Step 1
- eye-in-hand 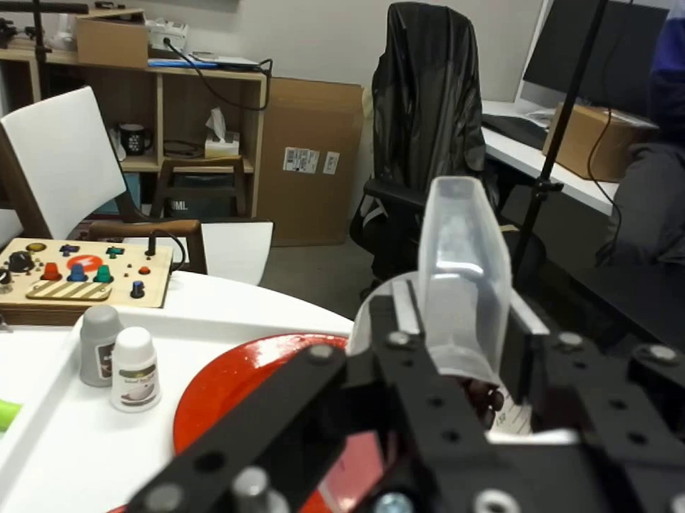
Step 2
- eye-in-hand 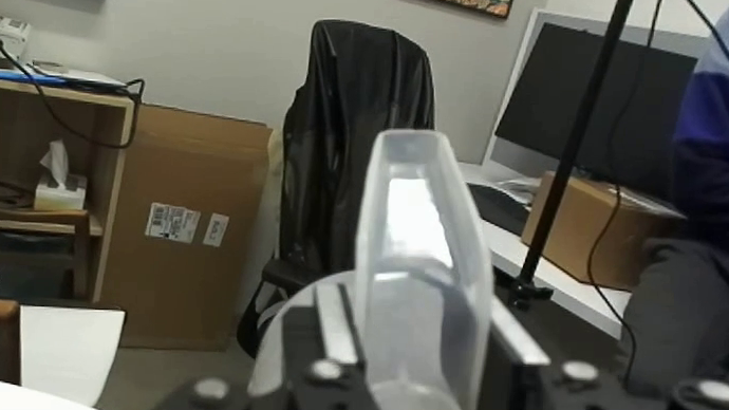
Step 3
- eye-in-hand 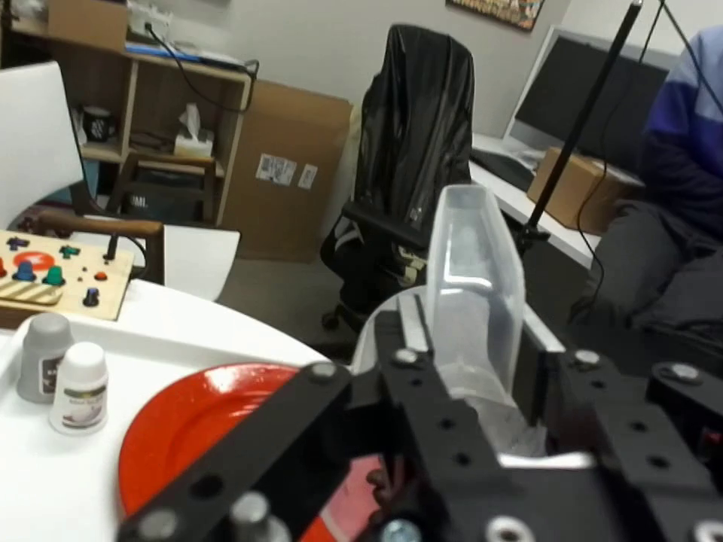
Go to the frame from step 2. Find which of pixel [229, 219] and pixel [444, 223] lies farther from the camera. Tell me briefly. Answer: Pixel [229, 219] lies farther out.
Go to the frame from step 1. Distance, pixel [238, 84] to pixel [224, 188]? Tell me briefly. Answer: Straight line: 0.55 m.
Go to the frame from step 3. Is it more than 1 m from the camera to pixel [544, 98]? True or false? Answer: true
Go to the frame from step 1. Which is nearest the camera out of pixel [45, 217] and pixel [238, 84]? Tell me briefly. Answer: Pixel [45, 217], I think.
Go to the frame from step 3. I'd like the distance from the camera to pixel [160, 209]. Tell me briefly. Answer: About 2.08 m.
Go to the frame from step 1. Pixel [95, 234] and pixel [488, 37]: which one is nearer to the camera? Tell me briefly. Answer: It's pixel [95, 234].
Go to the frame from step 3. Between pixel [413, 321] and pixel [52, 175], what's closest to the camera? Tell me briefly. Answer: Going with pixel [413, 321].
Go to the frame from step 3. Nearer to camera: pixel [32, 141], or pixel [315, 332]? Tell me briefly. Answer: It's pixel [32, 141].
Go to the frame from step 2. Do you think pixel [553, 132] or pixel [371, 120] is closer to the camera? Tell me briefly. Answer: Pixel [371, 120] is closer to the camera.
